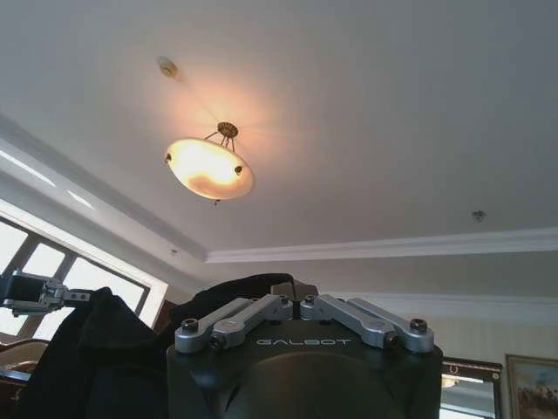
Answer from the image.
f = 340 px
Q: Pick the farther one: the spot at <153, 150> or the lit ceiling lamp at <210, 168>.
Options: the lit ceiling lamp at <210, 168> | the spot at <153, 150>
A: the spot at <153, 150>
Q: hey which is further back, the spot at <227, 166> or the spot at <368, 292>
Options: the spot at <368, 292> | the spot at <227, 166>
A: the spot at <368, 292>
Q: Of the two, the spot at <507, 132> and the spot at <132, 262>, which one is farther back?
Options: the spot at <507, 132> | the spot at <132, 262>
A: the spot at <132, 262>
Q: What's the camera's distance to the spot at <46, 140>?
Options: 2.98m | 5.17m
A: 2.98m
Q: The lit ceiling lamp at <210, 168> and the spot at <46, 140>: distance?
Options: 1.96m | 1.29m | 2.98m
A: 1.96m
